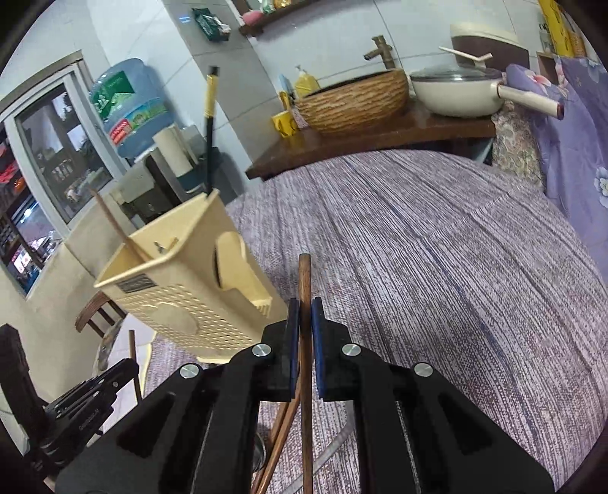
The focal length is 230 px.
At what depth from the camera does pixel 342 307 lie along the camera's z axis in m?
0.23

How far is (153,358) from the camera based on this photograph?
0.27m

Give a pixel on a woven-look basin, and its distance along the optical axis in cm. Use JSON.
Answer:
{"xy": [353, 99], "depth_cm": 51.8}

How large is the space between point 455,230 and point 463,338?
132 millimetres

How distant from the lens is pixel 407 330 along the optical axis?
7.09 inches

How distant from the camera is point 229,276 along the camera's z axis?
6.01 inches

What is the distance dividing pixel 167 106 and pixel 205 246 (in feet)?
3.15

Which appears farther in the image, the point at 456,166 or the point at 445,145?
the point at 445,145

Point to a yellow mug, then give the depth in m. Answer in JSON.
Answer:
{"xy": [285, 124], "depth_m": 0.888}

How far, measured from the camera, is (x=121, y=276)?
128 mm

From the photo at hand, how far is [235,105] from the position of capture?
2.406 ft

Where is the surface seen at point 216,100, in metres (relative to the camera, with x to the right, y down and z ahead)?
(-0.306, -0.504, 0.658)

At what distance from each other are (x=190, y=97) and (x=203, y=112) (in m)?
0.09

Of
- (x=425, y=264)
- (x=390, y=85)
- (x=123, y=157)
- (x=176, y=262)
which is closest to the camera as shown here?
(x=176, y=262)

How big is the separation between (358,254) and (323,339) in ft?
0.66

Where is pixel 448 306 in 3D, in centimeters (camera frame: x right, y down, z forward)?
(12.9, 5.5, 17.7)

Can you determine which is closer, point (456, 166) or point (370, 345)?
point (370, 345)

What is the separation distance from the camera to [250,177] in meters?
0.79

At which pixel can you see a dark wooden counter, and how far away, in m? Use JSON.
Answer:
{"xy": [380, 141], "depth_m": 0.540}

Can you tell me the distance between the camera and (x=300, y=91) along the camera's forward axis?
2.768 ft
